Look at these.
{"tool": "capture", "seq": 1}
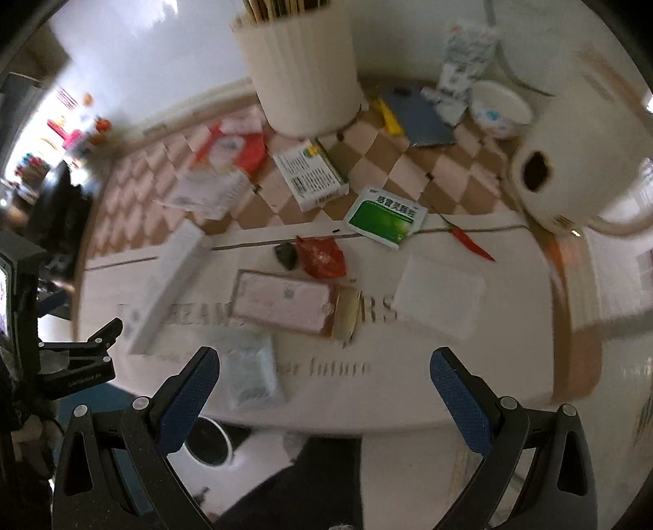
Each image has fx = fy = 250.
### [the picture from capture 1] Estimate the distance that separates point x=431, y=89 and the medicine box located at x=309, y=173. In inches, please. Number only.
11.7

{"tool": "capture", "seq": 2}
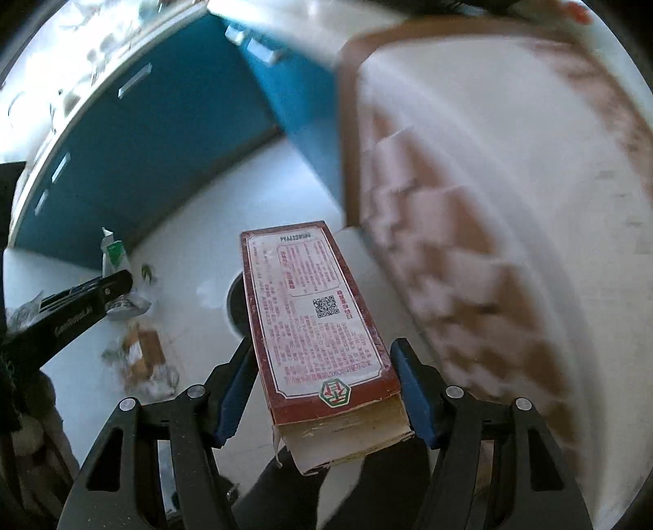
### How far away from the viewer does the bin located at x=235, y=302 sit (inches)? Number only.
27.8

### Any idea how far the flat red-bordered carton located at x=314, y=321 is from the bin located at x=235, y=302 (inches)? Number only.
25.8

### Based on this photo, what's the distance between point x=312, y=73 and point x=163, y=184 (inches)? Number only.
37.1

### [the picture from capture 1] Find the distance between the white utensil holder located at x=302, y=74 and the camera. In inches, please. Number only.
9.4

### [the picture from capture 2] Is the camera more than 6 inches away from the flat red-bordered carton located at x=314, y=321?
no

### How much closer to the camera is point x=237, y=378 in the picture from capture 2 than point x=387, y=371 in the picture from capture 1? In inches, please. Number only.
6.0

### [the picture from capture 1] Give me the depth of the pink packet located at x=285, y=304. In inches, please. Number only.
10.7

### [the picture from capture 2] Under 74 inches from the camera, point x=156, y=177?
yes

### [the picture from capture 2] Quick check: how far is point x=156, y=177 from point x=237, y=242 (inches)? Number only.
18.4

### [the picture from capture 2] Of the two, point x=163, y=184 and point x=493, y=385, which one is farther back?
point x=163, y=184

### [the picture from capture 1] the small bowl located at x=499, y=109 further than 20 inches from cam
no

